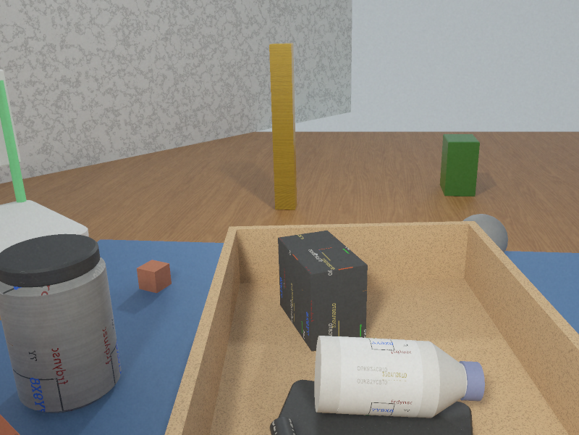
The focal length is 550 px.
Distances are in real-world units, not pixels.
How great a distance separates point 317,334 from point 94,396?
209mm

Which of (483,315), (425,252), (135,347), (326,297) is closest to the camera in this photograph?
(326,297)

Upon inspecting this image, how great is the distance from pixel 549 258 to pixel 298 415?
469 millimetres

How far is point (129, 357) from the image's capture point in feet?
1.798

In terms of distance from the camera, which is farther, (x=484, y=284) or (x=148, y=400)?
(x=484, y=284)

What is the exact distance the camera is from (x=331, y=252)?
562 millimetres

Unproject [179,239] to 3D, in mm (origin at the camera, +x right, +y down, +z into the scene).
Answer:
(-522, 104, 2617)

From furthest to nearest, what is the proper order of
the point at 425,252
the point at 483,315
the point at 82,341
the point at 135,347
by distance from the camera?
1. the point at 425,252
2. the point at 483,315
3. the point at 135,347
4. the point at 82,341

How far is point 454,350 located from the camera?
21.25 inches

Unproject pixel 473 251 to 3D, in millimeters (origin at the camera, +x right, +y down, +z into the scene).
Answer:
(216, 40, 648)

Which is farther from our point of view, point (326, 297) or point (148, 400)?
point (326, 297)

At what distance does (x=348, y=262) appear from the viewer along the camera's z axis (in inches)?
21.21

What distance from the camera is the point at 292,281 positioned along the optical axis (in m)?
0.576

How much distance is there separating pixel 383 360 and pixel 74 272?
25.2 cm

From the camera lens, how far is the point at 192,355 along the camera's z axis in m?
0.415

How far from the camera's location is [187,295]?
2.202 ft

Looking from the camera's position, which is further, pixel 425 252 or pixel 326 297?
pixel 425 252

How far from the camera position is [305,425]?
1.422 feet

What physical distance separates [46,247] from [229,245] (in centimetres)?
20.5

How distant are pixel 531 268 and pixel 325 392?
427 mm

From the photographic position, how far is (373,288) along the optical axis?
67.0cm

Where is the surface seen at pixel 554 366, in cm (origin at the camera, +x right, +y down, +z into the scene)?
(21.5, 12.1, 45.0)

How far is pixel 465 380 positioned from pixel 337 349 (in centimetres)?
10.3
